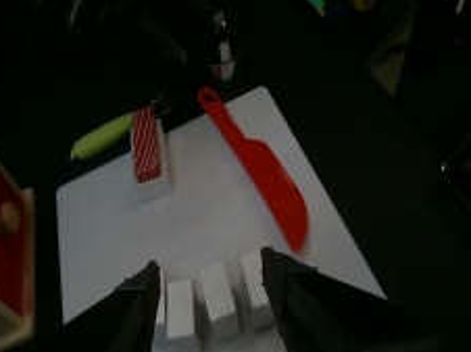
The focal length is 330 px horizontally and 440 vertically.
| the white sushi roll depth from viewpoint (cm) | 25.0 |
| the white sushi roll_width (cm) | 2.0 |
| viewer distance to the white cutting board (cm) | 34.2 |
| direct distance the white sushi roll near (215,311)–the white cutting board near (136,232) (cm) | 12.9 |
